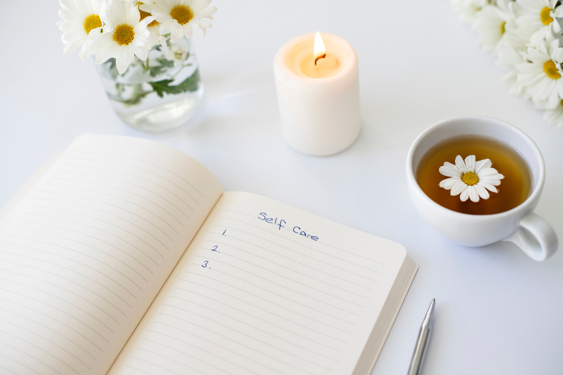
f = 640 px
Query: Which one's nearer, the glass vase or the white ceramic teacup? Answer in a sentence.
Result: Of the glass vase and the white ceramic teacup, the camera is closer to the white ceramic teacup.
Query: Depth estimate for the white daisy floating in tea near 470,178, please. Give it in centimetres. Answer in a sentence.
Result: Seen from the camera, the white daisy floating in tea near 470,178 lies at a depth of 45.6 centimetres.
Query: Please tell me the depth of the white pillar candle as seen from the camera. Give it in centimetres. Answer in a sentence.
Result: Relative to the camera, the white pillar candle sits at a depth of 49.0 centimetres.
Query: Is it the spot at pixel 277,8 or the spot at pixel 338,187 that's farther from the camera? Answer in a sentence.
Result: In this photo, of the spot at pixel 277,8 and the spot at pixel 338,187, the more distant one is the spot at pixel 277,8.
